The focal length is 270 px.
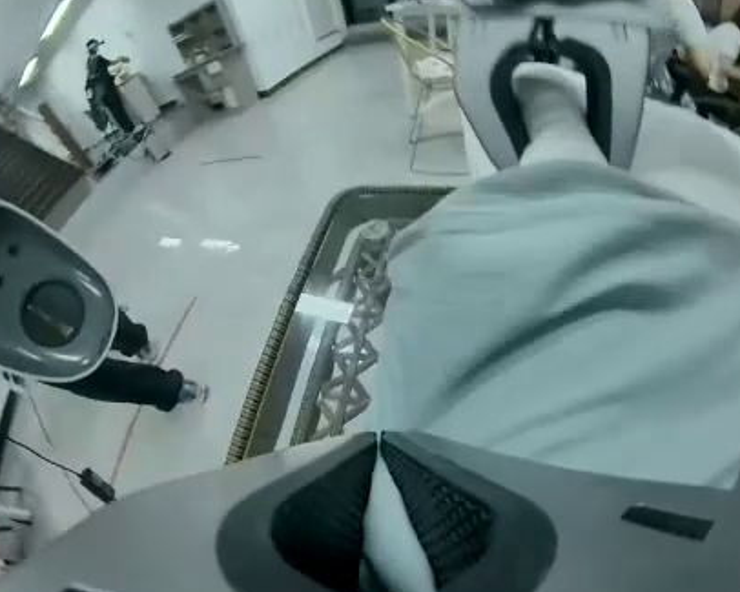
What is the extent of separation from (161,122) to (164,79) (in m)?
0.772

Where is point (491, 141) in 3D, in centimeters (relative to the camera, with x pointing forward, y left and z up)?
(13.4, -6.7, 8.7)

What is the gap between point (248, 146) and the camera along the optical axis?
81.58 inches

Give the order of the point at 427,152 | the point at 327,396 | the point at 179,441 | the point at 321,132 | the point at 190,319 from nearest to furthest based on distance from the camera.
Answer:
the point at 327,396, the point at 179,441, the point at 190,319, the point at 427,152, the point at 321,132

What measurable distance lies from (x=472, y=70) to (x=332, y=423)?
0.263 metres

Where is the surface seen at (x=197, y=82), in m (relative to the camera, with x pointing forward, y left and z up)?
(2.639, 2.194, 2.684)

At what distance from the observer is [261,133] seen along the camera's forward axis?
85.23 inches

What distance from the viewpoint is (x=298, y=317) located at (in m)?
0.275

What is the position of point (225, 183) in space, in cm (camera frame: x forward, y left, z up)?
(181.5, 106.5, 82.8)

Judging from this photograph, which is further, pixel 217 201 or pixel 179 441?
pixel 217 201

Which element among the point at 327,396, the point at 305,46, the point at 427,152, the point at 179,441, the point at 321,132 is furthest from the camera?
the point at 305,46

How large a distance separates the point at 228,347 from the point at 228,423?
1.031 ft

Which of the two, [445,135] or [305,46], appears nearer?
[445,135]

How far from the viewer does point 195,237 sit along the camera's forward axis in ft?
5.036

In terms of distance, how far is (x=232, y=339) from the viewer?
108.7 centimetres

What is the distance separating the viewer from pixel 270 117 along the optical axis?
2.359 m

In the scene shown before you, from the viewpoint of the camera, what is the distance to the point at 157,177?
2307mm

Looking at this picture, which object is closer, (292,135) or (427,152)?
(427,152)

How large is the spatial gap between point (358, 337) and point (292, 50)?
14.072 ft

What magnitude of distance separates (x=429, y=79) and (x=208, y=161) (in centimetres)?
206.5

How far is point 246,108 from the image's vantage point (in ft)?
8.980

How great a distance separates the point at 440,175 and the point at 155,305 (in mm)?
1699

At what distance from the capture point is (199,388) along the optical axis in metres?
0.972
